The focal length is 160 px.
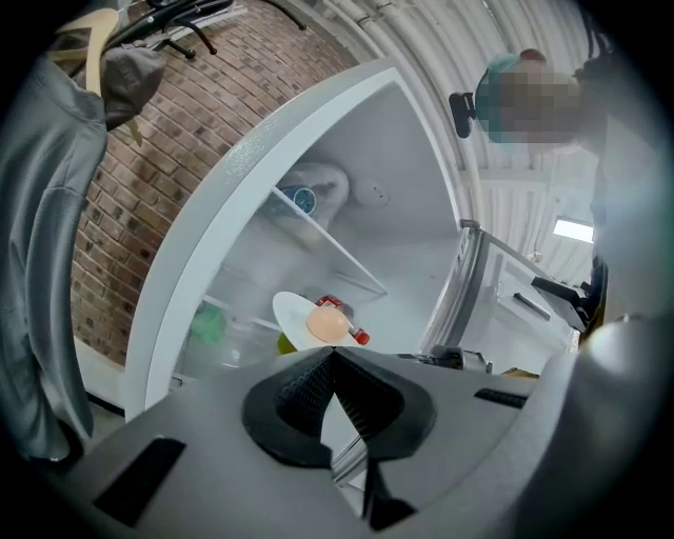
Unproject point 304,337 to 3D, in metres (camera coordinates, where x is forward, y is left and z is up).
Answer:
(0.154, 0.031, -0.070)

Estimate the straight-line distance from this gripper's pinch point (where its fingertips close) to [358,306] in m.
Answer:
0.393

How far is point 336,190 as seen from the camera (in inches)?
14.23

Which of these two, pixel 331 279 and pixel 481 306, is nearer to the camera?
pixel 481 306

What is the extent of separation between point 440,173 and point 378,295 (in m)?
0.352

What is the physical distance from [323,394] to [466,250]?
1.508ft

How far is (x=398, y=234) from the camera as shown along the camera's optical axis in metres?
0.497

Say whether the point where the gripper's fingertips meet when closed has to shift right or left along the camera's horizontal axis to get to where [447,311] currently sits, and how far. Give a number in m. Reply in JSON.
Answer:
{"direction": "right", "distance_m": 0.253}

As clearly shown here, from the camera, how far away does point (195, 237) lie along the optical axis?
0.248ft

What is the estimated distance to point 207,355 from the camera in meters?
0.288

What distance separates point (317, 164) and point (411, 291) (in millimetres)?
403

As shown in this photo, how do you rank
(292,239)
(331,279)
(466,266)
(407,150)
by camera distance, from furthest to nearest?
(331,279) → (292,239) → (466,266) → (407,150)

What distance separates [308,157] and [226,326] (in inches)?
21.36

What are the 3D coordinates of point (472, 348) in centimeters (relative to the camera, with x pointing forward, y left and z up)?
(25.2, -28.9, -16.9)

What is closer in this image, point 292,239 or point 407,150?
point 407,150

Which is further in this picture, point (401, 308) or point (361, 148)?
point (401, 308)

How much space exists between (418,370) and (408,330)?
1.118 feet

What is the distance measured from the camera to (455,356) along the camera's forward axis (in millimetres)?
120

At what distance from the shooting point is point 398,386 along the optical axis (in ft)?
0.186

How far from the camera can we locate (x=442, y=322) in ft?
1.030

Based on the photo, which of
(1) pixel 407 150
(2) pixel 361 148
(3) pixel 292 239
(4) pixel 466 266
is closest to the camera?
(1) pixel 407 150

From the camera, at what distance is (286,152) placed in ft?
0.312

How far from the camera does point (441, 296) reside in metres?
0.345

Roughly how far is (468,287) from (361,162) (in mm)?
384

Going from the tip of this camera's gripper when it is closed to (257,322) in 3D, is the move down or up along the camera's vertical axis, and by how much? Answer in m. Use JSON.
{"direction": "down", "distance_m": 0.038}

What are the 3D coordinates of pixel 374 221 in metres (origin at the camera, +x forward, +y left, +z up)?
(0.513, -0.132, 0.160)

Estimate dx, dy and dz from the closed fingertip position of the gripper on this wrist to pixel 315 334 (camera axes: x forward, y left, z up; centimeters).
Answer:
(6.1, 3.0, -2.0)
